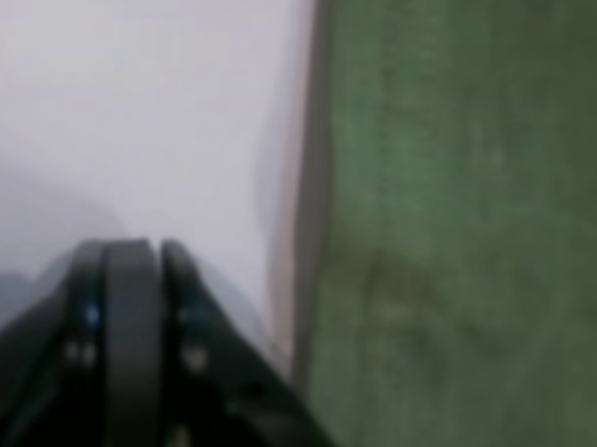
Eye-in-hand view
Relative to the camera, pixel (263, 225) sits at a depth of 4.5 inches.
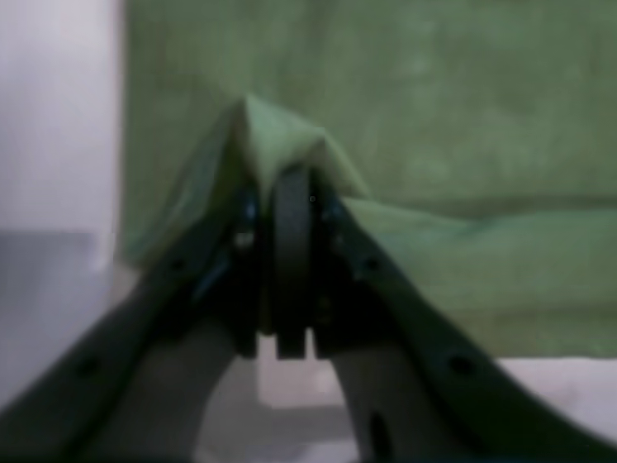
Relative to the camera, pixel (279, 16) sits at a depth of 5.3 inches.
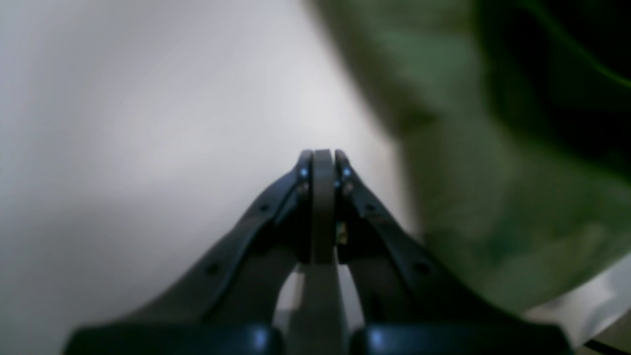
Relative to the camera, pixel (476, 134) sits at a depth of 5.5 inches.
